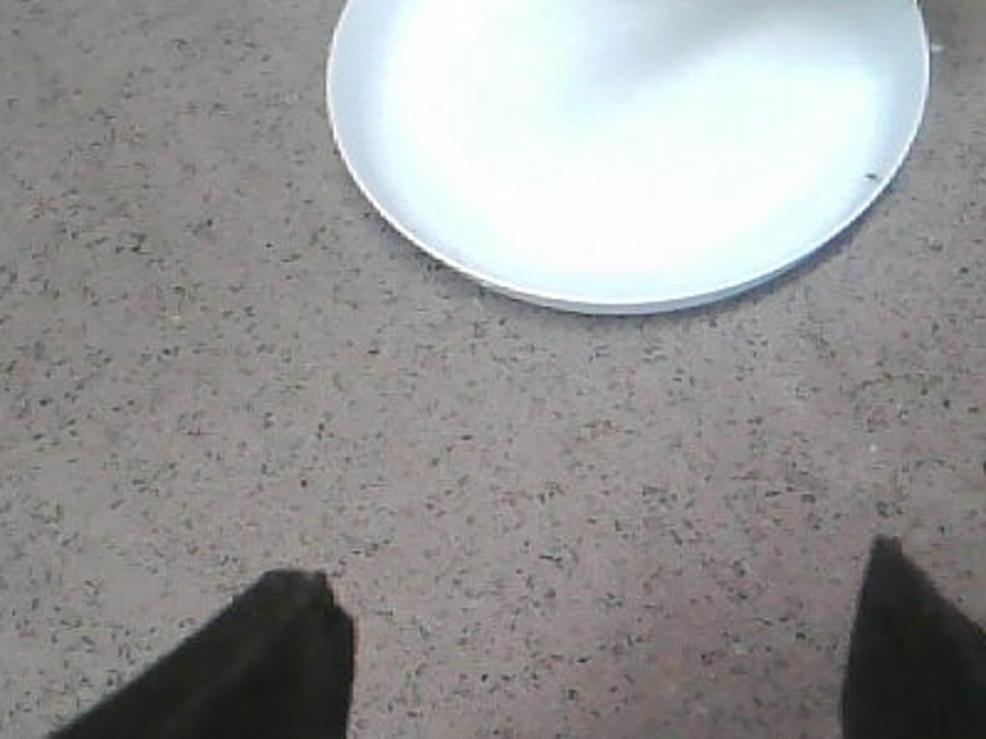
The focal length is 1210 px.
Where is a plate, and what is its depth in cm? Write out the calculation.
Location: (626, 85)
Endpoints: (334, 41), (916, 130)
Size in pixels = sqrt((916 - 334)^2 + (130 - 41)^2) = 589 px
True size: about 18.1 cm
Depth = focal length * true size / size in pixels = 1210 * 18.1 / 589 = 37.2 cm
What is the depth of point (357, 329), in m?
0.35
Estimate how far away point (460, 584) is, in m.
0.31
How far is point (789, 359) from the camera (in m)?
0.34
